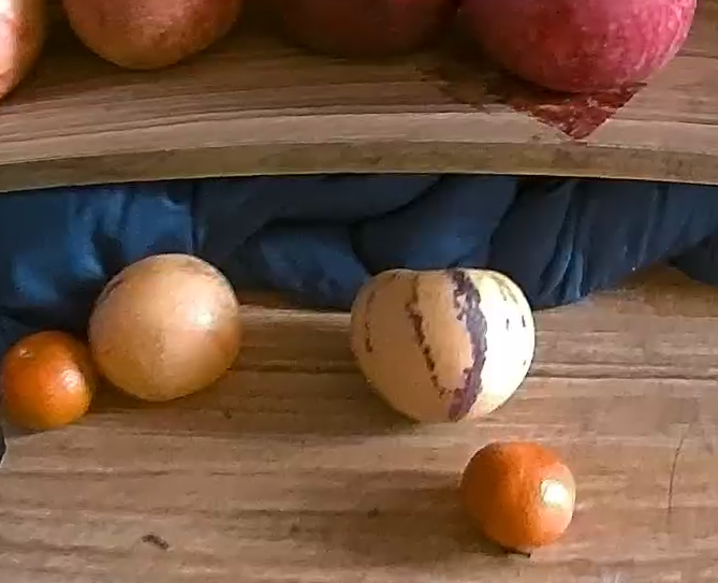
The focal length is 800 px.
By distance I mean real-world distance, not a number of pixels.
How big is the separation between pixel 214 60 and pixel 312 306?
92mm

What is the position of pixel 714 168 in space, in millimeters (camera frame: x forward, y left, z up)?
(218, -103, 39)

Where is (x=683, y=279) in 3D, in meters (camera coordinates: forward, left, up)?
(0.270, -0.115, 0.006)

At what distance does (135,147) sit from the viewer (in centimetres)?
23.9

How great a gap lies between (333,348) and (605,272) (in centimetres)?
9.3

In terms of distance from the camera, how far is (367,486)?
22.3 cm

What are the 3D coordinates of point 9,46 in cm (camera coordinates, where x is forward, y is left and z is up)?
(25.2, 12.1, 8.8)

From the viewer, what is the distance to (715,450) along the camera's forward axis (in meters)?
0.219

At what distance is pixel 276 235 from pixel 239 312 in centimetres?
3.0

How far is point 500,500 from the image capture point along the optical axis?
0.640 feet

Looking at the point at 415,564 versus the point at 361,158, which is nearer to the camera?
the point at 415,564

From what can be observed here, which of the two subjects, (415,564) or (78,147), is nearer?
(415,564)

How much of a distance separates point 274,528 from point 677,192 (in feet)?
0.522

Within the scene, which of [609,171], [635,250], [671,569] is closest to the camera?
[671,569]

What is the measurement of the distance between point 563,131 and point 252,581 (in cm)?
15.3

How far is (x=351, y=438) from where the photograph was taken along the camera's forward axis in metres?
0.235

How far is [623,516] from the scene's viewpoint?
0.207 m

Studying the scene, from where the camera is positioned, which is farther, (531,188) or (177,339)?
(531,188)

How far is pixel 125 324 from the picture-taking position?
9.20 inches

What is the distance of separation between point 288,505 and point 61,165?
0.421 ft

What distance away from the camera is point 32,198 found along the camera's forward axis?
25.3 cm

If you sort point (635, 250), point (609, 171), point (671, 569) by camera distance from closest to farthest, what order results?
point (671, 569), point (609, 171), point (635, 250)

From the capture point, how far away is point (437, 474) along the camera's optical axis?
22.4cm
